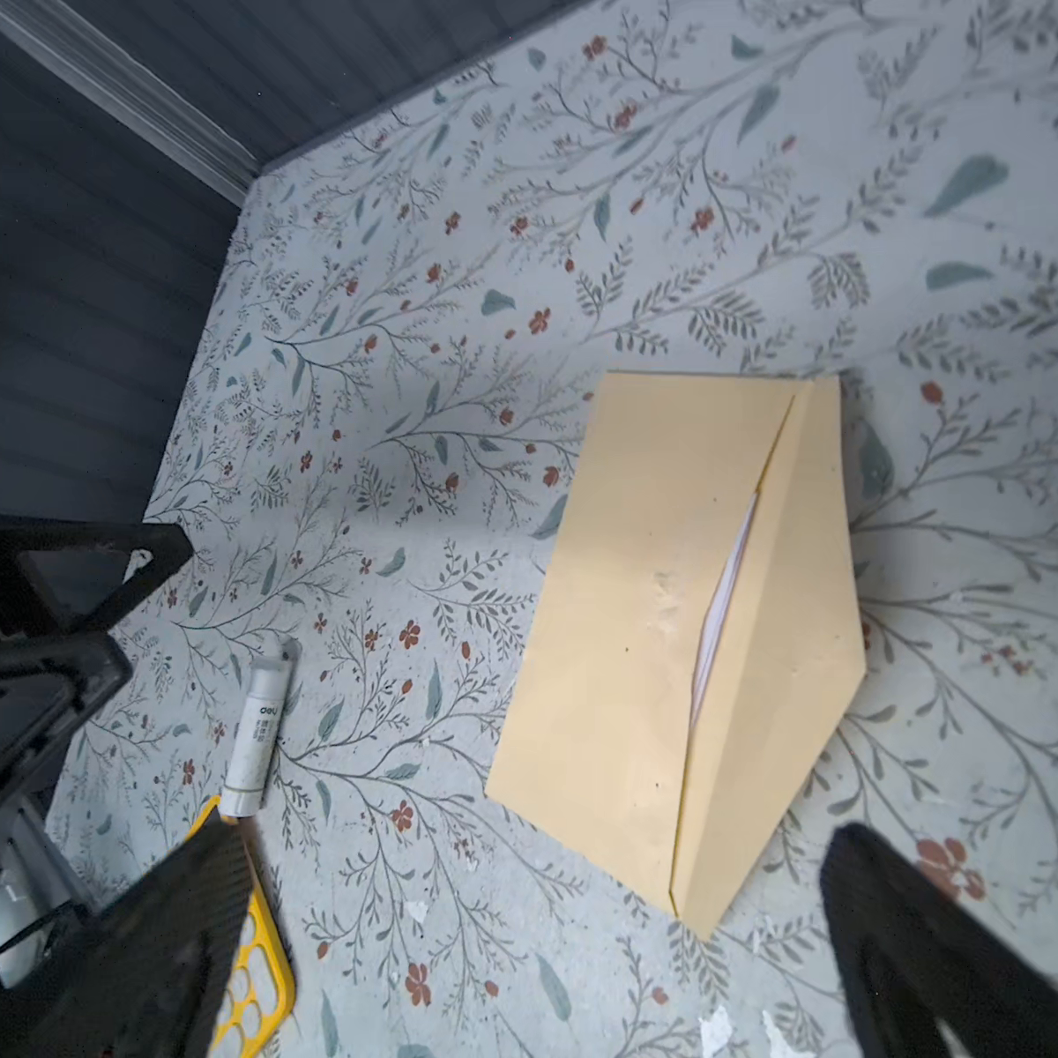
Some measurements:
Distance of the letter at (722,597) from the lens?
About 26.1 cm from the camera.

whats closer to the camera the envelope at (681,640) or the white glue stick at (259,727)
The nearer one is the envelope.

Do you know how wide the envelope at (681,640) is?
15.4 cm, roughly.

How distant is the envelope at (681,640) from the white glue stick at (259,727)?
I get 30.0 cm.

